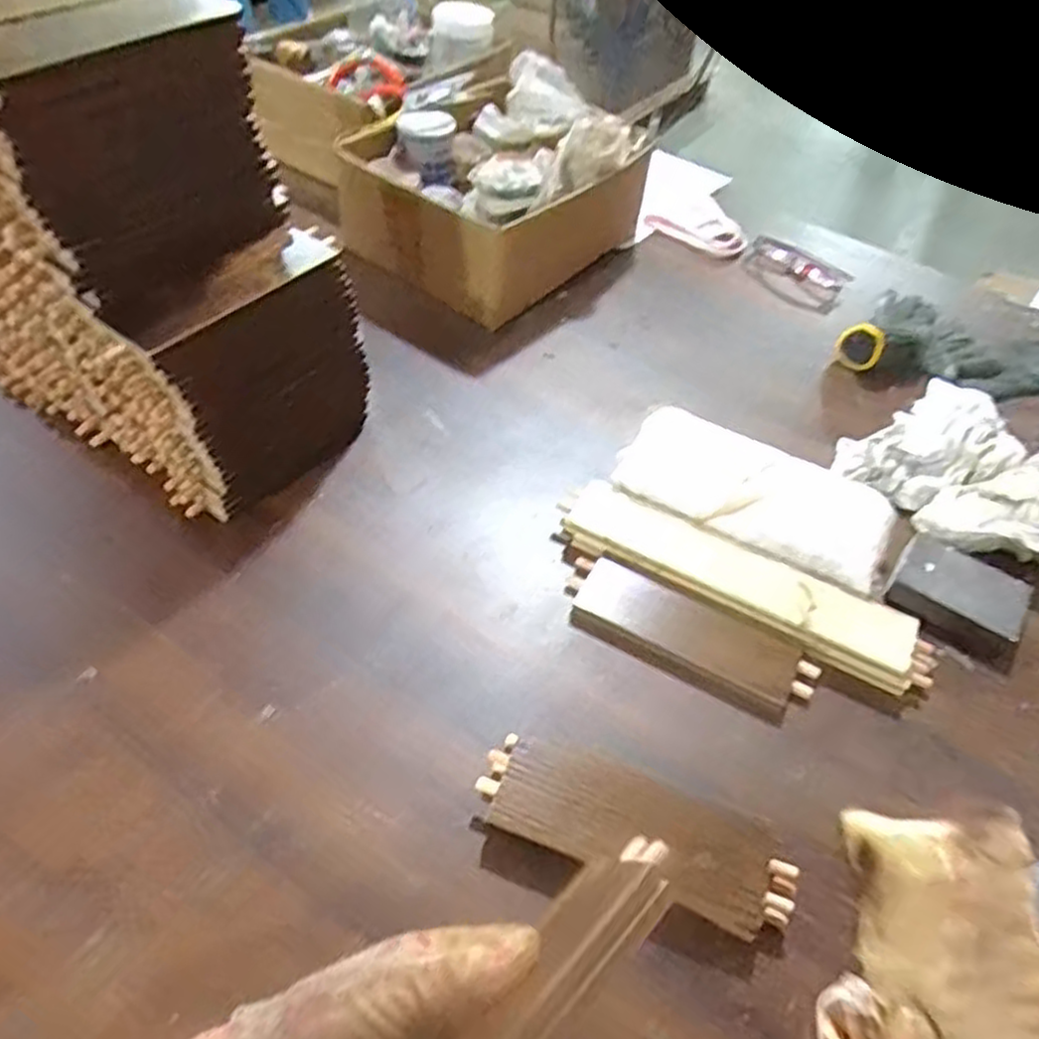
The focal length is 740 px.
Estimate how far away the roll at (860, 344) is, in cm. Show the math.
Edges: (834, 347), (886, 347)
Physical span ~ 5.9 cm
Span in the image = 886 - 834 = 52 px
Depth = focal length * physical span / span in the image = 740 * 5.9 / 52 = 84.0 cm
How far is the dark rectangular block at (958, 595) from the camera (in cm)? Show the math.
Edges: (894, 569), (1022, 633)
Physical span ~ 12.1 cm
Span in the image = sqrt((1022 - 894)**2 + (633 - 569)**2) = 143 px
Depth = focal length * physical span / span in the image = 740 * 12.1 / 143 = 62.6 cm
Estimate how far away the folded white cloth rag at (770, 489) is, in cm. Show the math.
Edges: (627, 444), (885, 556)
Physical span ~ 25.0 cm
Span in the image = sqrt((885 - 627)**2 + (556 - 444)**2) = 281 px
Depth = focal length * physical span / span in the image = 740 * 25.0 / 281 = 65.8 cm
